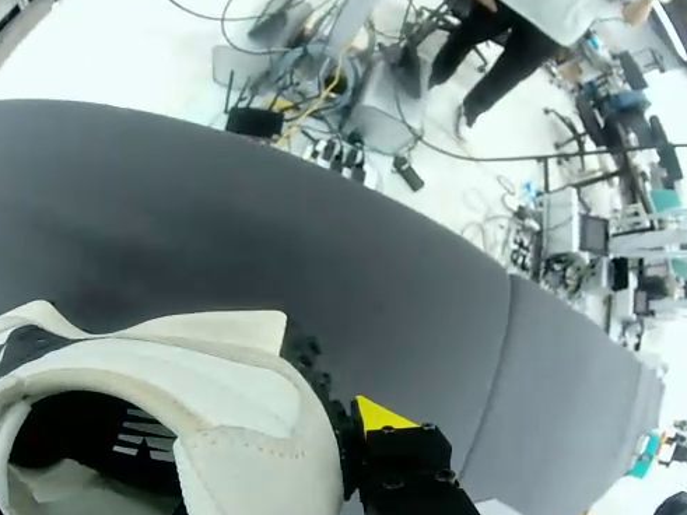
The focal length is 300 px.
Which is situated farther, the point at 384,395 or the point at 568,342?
the point at 568,342

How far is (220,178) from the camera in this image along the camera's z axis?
265 millimetres

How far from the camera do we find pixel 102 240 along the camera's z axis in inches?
8.44

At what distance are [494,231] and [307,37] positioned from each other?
1284mm

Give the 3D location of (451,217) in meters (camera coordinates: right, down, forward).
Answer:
(0.514, -0.198, 1.341)

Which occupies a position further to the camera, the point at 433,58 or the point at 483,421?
the point at 433,58

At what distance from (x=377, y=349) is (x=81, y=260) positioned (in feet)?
1.044

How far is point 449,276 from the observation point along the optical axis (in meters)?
0.342

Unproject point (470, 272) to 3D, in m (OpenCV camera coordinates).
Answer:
(0.164, 0.016, 0.356)

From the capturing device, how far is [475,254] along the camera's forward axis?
1.191 ft

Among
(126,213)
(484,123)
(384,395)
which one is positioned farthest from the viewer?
(484,123)

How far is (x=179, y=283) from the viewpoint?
0.781ft

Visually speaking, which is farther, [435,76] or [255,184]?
[435,76]

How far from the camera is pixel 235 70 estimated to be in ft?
2.676

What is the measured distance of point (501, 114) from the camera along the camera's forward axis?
169.3cm

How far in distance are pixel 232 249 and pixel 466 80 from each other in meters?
2.014

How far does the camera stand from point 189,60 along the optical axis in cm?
99.9

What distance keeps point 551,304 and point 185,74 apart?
149.2 centimetres

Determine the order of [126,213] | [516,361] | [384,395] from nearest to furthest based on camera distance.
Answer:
[126,213]
[384,395]
[516,361]

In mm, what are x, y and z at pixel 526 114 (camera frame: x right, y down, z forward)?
(1487, -1207, 1862)

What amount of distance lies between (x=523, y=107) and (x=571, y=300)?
5.082ft

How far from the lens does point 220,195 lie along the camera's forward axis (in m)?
0.263

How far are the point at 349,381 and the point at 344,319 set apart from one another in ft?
0.209
